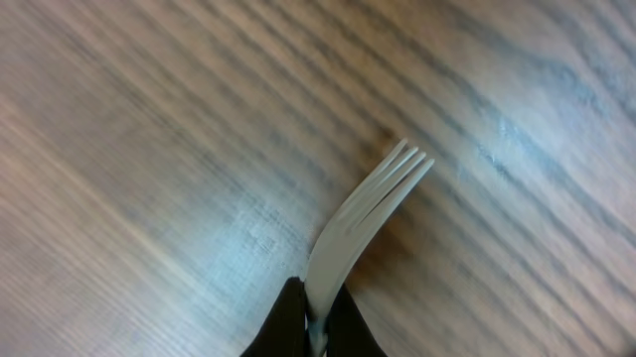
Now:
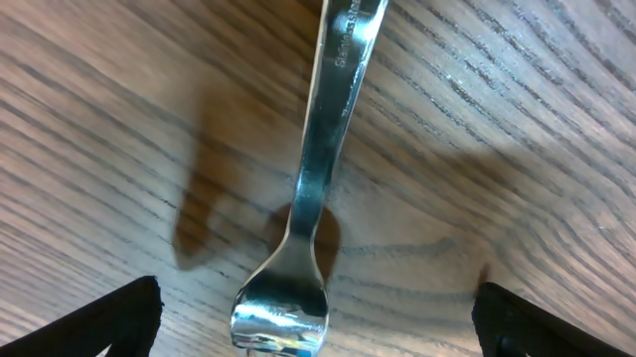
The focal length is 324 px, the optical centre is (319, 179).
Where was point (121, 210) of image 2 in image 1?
[502, 299]
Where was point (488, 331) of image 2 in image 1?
on the gripper
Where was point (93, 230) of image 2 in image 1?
[456, 313]
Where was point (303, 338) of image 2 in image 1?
out of view
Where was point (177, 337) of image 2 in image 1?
out of view
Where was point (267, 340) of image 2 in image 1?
out of view
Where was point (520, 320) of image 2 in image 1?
on the gripper
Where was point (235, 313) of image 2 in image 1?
out of view
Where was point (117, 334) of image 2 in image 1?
on the gripper
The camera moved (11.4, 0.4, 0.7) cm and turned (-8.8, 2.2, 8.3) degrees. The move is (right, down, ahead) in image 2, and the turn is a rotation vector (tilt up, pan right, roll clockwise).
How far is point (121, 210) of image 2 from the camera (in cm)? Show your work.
In image 1: (502, 299)
Lens distortion: small
Without the rotation = (502, 299) rotated by (8.8, -2.2, -8.3) degrees = (491, 219)
Parallax in x = 491 − 121 = 370 px
Pixels from centre = 491 − 319 = 172 px
Depth = (focal length × move right − pixels from centre × move ahead) / parallax = (324 × 11.4 − 172 × 0.7) / 370 = (3693.6 − 120.4) / 370 = 3573.2 / 370 = 9.7 cm
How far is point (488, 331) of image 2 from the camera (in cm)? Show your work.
In image 1: it moves with the camera, so can't triangulate
Estimated depth ≈ 8.8 cm
